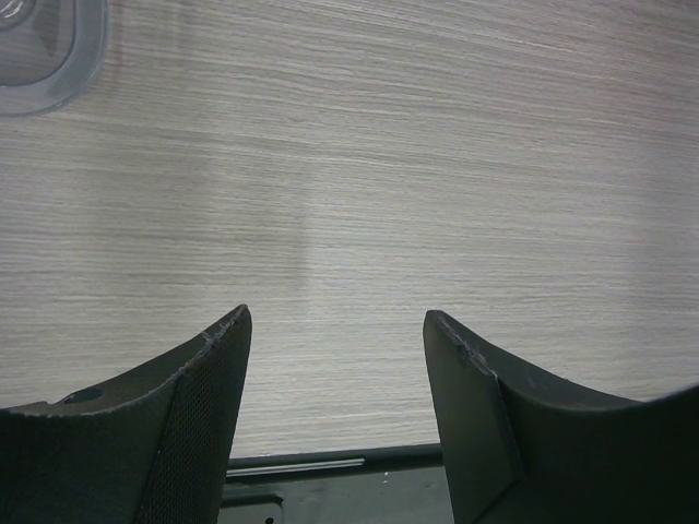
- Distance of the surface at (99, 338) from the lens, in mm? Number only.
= 279
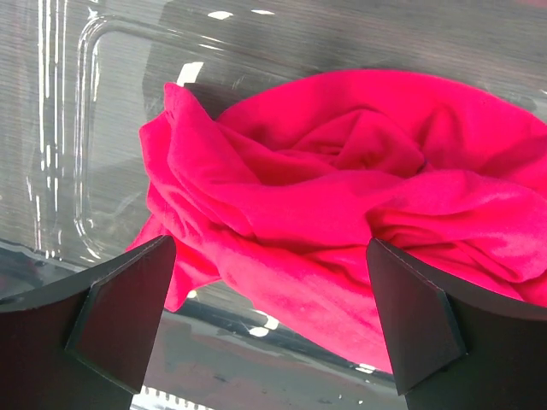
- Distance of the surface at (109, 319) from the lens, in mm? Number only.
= 93
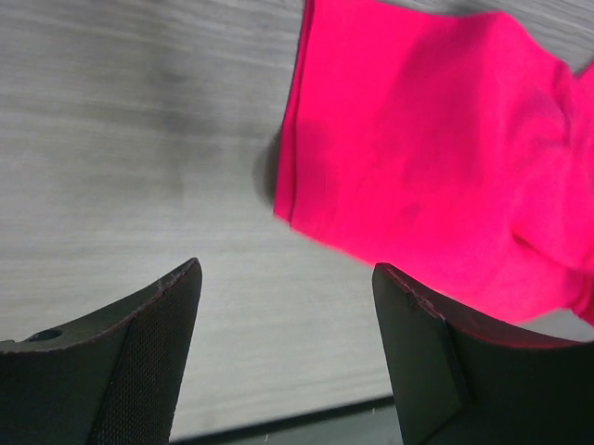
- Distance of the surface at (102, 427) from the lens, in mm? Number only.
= 72
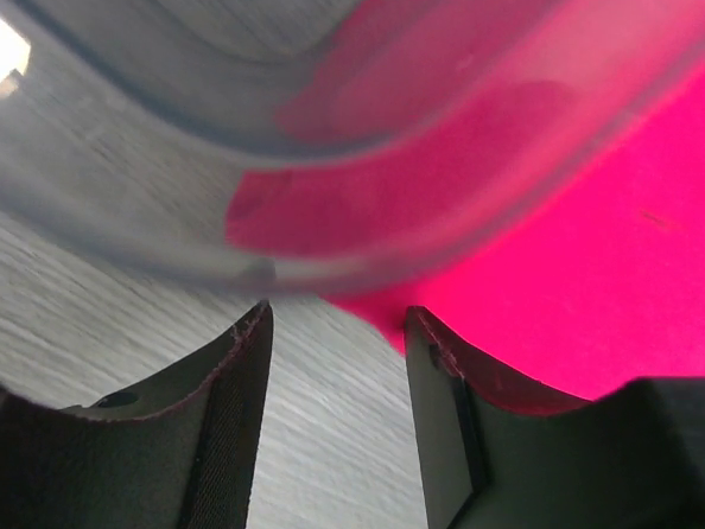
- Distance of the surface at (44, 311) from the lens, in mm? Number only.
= 138
